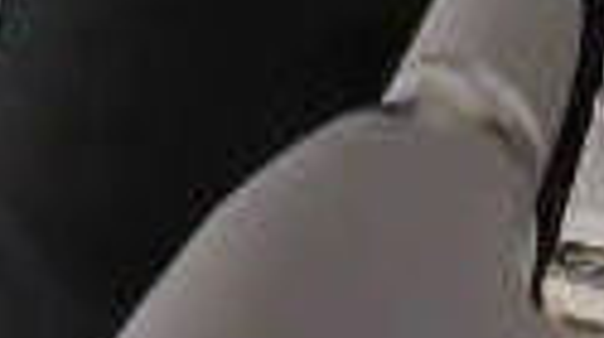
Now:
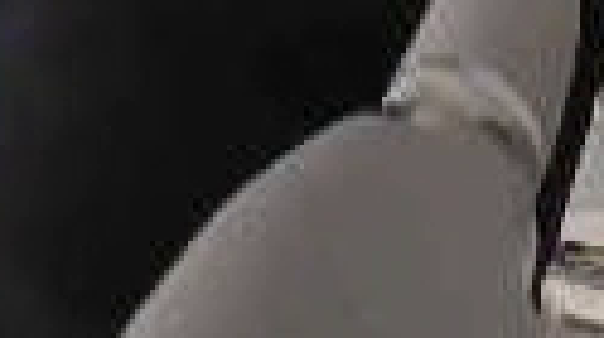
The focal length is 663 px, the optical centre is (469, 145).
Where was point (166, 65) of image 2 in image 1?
[196, 57]
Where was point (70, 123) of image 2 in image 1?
[97, 111]
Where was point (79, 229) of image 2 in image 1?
[107, 216]
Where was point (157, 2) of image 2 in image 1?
out of view
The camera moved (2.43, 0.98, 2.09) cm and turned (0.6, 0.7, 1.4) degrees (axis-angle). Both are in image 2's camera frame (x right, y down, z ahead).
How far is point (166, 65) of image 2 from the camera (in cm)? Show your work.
Match in image 1: (196, 57)
Lens distortion: too large to triangulate
Estimated depth ≈ 92.0 cm
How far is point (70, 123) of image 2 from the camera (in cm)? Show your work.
Match in image 1: (97, 111)
Lens distortion: too large to triangulate
Estimated depth ≈ 98.1 cm
